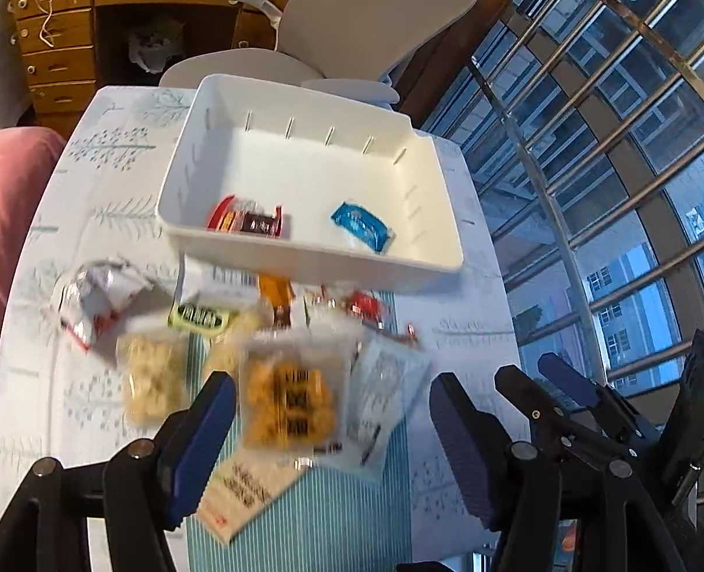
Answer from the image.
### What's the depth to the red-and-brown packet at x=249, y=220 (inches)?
14.6 in

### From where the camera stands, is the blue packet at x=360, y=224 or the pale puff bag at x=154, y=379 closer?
the pale puff bag

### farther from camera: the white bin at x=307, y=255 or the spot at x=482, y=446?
the white bin at x=307, y=255

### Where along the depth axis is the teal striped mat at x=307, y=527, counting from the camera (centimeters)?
28.1 cm

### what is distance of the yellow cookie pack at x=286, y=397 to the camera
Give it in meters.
0.258 m

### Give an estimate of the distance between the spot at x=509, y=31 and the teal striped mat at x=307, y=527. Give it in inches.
40.9 in

